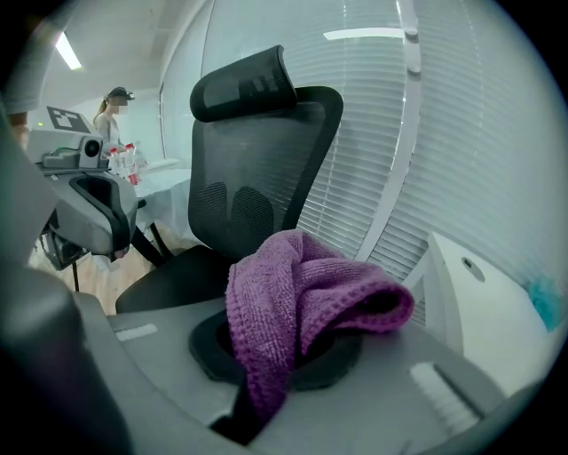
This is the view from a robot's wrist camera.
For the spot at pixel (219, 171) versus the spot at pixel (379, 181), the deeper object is the spot at pixel (219, 171).
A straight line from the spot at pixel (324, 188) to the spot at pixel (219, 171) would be 0.341 m long.
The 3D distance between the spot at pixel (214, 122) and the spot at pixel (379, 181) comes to 0.541 m.
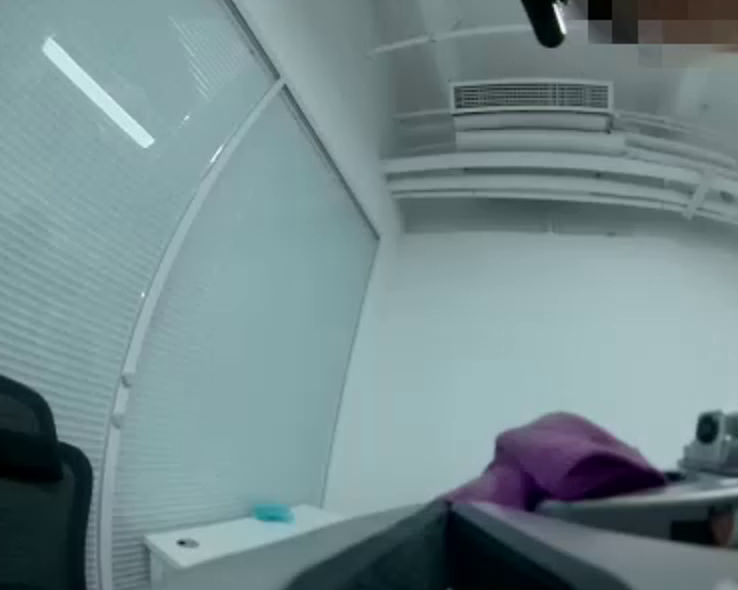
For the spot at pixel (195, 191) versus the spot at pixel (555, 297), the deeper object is the spot at pixel (555, 297).
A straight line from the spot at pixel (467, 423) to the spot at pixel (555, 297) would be 0.922 m long.
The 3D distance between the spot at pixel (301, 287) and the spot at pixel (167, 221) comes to 0.634 m.
